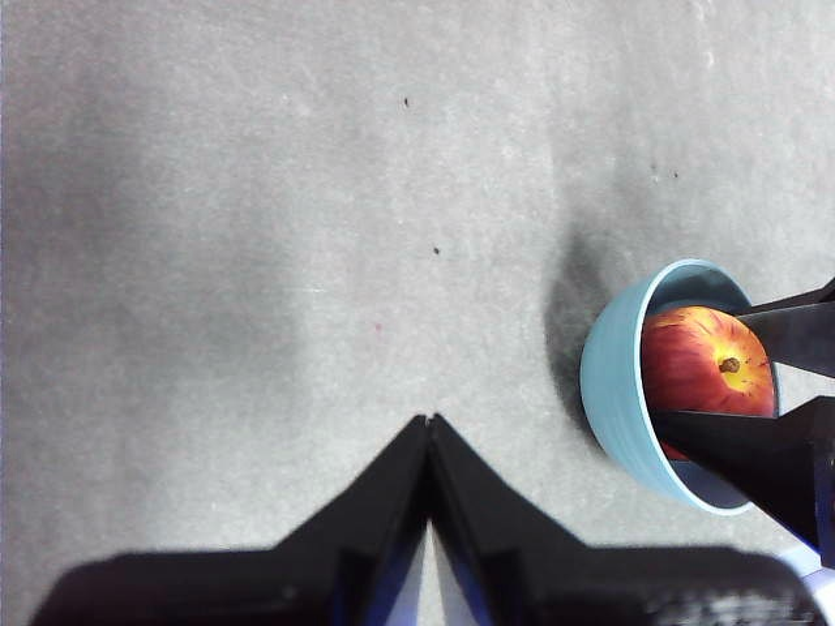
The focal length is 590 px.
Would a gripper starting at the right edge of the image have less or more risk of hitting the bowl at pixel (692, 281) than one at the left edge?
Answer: more
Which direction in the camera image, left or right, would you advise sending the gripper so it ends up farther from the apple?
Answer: left
